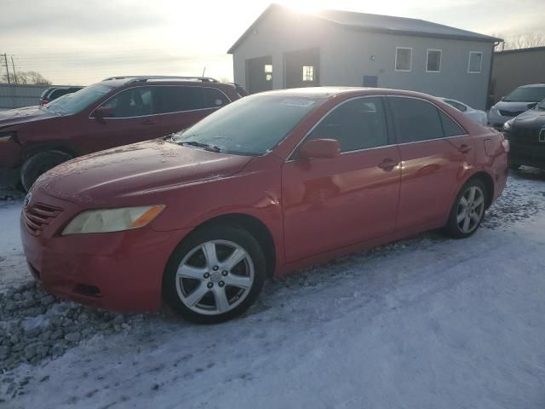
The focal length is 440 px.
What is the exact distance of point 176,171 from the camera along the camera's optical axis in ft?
9.93

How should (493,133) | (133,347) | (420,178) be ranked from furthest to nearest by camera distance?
(493,133), (420,178), (133,347)

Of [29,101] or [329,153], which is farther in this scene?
[29,101]

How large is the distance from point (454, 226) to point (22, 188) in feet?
18.9

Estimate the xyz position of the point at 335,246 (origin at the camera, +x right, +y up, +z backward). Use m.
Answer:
(0.51, -0.34, -3.59)

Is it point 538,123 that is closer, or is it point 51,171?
point 51,171

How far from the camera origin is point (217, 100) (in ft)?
24.4

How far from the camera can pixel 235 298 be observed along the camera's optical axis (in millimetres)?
3100

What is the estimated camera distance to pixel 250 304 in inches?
125

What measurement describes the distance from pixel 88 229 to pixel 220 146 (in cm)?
132

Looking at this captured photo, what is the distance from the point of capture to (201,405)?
7.63ft

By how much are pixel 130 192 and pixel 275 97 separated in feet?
6.28

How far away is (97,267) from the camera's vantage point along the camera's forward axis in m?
2.65

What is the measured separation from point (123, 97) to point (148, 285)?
4860 mm

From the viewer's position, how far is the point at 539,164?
764cm

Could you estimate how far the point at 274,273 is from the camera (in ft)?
10.9

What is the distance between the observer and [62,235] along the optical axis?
272cm

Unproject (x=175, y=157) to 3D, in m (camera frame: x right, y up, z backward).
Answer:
(-0.74, 0.36, -3.41)

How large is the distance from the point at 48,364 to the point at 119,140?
4.61 meters

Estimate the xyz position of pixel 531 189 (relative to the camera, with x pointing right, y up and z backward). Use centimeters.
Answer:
(415, 24, -710)

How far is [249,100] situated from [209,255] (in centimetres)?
201

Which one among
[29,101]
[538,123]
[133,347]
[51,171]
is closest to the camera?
[133,347]

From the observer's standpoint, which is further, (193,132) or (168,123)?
(168,123)
